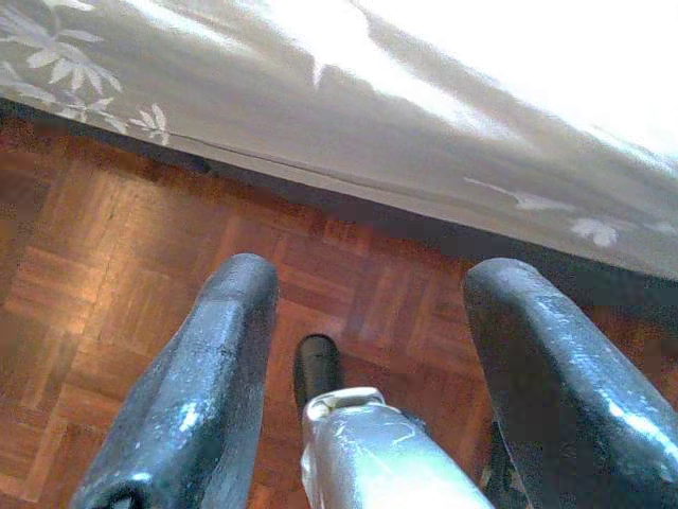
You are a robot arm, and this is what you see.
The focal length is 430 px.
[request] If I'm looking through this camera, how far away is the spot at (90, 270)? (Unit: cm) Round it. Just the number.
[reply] 67
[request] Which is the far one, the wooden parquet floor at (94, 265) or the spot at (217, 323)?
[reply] wooden parquet floor at (94, 265)
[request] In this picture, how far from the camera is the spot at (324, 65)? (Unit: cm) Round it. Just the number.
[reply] 26
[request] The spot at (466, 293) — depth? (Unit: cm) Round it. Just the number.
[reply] 11
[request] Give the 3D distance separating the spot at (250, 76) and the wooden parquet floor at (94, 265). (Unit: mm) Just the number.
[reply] 528
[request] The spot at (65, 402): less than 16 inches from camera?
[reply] No.
